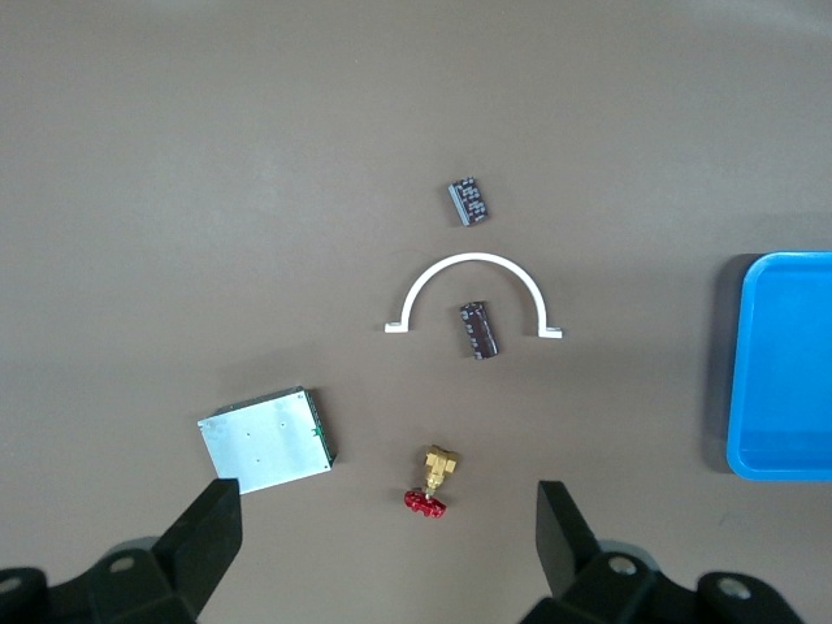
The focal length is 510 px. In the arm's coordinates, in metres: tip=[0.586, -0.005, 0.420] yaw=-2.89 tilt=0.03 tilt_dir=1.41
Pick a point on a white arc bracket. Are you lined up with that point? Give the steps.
White arc bracket: pixel (475, 258)
Spot straight below the gripper: (416, 328)
Error right in the picture ~ 0.066 m
Error up in the picture ~ 0.081 m
Picture right, in the arm's axes = (cos(yaw), sin(yaw)) = (cos(-2.89), sin(-2.89)) = (-0.969, -0.249)
Picture up, in the arm's axes = (-sin(yaw), cos(yaw)) = (0.249, -0.969)
Move = error right * picture right + error up * picture up = 0.066 * (-0.969, -0.249) + 0.081 * (0.249, -0.969) = (-0.044, -0.095) m
Goal = tip + move = (0.586, -0.005) + (-0.044, -0.095) = (0.542, -0.100) m
Length of the move = sqrt((-0.044)**2 + (-0.095)**2) = 0.105 m
Lined up (within 0.02 m)? 0.105 >= 0.02, so no
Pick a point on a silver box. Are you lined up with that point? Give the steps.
Silver box: pixel (267, 441)
Spot straight below the gripper: (416, 328)
Error right in the picture ~ -0.172 m
Error up in the picture ~ -0.122 m
Picture right, in the arm's axes = (cos(yaw), sin(yaw)) = (cos(-2.89), sin(-2.89)) = (-0.969, -0.249)
Picture up, in the arm's axes = (-sin(yaw), cos(yaw)) = (0.249, -0.969)
Move = error right * picture right + error up * picture up = -0.172 * (-0.969, -0.249) + (-0.122) * (0.249, -0.969) = (0.136, 0.161) m
Goal = tip + move = (0.586, -0.005) + (0.136, 0.161) = (0.722, 0.156) m
Length of the move = sqrt(0.136**2 + 0.161**2) = 0.211 m
Lined up (within 0.02 m)? 0.211 >= 0.02, so no
